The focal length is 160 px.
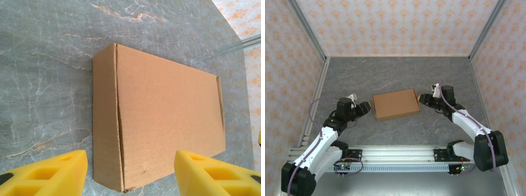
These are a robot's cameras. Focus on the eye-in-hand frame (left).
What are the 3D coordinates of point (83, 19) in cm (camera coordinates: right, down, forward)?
(-6.2, -10.9, 21.8)

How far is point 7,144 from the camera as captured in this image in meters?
0.15

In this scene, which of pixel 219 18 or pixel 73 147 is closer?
pixel 73 147

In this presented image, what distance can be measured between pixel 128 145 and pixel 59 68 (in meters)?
0.12

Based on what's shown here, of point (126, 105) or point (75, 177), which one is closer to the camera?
point (75, 177)

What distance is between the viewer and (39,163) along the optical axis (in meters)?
0.07

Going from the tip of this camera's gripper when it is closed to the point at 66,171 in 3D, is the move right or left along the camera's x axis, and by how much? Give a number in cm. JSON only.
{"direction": "left", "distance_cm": 2.7}

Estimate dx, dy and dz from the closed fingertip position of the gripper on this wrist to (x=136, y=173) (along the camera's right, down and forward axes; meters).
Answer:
(0.007, 0.046, 0.079)

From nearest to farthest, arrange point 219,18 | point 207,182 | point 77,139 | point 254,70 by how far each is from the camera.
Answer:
point 207,182 → point 77,139 → point 219,18 → point 254,70

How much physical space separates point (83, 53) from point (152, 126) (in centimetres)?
13.0

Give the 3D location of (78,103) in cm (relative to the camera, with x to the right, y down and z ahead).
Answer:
(-6.2, 0.7, 19.9)

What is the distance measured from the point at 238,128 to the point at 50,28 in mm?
628

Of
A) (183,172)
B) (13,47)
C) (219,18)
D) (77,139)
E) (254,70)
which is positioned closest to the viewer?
(183,172)

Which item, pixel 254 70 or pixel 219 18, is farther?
pixel 254 70

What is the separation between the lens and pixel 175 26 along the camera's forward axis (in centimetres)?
37.5

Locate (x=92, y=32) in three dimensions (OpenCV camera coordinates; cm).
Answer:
(-5.2, -9.3, 22.5)

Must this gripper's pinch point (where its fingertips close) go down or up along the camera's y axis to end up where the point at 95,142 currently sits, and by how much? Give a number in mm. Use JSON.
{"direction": "down", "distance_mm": 21}

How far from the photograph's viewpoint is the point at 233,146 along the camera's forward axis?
0.51 m

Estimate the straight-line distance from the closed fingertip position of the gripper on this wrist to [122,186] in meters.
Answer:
0.09

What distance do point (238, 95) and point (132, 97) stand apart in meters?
0.59

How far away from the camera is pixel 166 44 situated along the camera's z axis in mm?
339

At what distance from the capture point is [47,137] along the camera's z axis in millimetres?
171

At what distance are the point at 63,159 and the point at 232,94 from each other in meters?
0.63

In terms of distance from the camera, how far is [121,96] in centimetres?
17.5

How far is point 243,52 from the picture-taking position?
2.404ft

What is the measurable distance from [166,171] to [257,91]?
74.7cm

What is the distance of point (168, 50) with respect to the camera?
34.3cm
